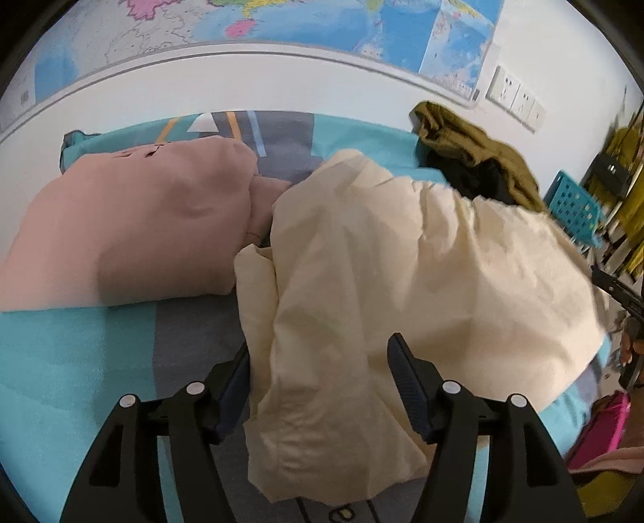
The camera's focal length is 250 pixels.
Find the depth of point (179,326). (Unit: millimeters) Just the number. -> 146
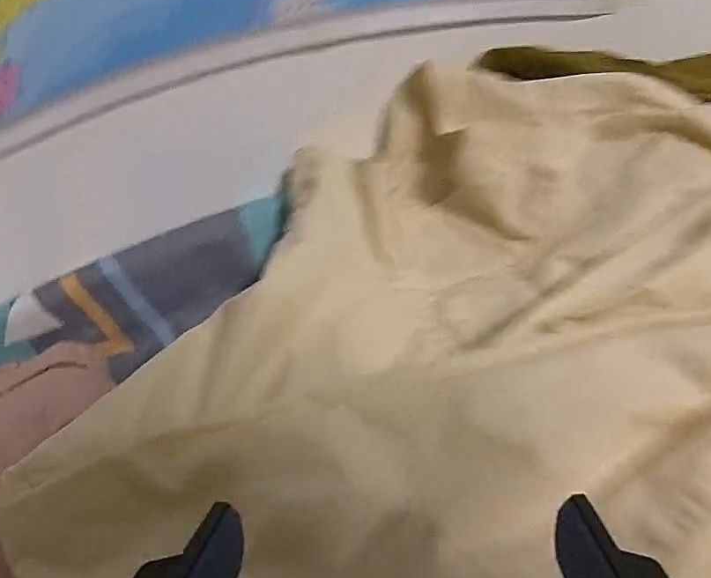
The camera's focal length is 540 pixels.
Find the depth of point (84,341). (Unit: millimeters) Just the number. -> 351
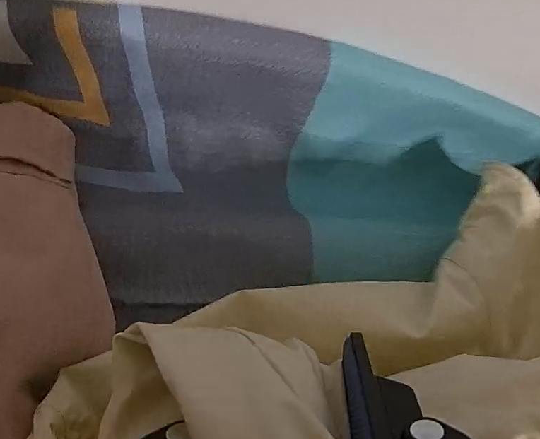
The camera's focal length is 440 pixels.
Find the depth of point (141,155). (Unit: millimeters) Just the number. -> 222
